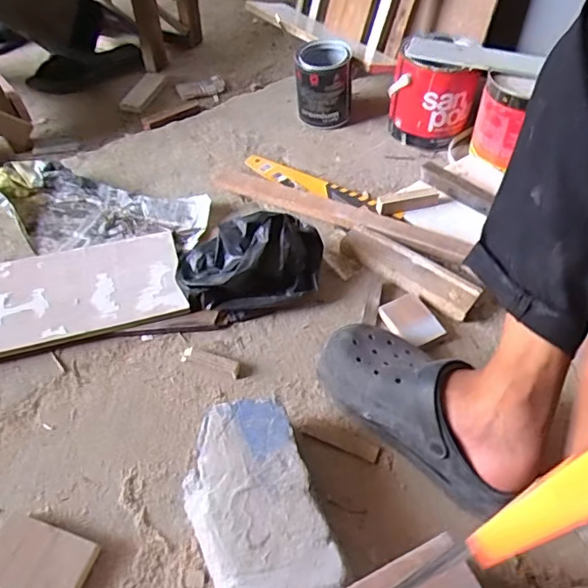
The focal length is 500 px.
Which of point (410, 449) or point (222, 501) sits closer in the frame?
point (222, 501)

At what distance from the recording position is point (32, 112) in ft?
3.471

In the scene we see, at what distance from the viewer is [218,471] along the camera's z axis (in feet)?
1.591

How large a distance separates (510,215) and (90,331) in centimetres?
52.7

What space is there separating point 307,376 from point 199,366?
0.454 feet

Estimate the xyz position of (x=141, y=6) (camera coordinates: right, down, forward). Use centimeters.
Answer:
(-34.2, -64.5, 112.4)

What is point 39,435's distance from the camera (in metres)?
0.581

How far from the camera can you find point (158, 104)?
3.509ft

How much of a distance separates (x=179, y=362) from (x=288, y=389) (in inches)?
5.74

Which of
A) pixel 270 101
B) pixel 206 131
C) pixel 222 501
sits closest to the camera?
pixel 222 501

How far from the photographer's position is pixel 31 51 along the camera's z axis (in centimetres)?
117.3

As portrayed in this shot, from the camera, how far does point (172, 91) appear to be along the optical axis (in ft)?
3.671

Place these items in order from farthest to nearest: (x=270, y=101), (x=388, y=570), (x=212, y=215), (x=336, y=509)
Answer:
(x=270, y=101)
(x=212, y=215)
(x=336, y=509)
(x=388, y=570)

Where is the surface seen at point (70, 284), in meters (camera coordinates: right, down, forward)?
(-0.312, -0.013, 0.699)

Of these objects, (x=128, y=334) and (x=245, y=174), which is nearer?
(x=128, y=334)

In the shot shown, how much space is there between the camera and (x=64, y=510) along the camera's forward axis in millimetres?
527

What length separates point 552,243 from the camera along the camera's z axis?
476 millimetres

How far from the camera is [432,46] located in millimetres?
915

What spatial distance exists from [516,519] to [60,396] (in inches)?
21.59

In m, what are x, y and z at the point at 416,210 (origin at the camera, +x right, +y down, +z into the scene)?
(0.206, -0.140, 0.841)

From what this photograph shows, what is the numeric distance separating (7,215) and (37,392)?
333 millimetres

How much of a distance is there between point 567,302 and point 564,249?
0.163ft
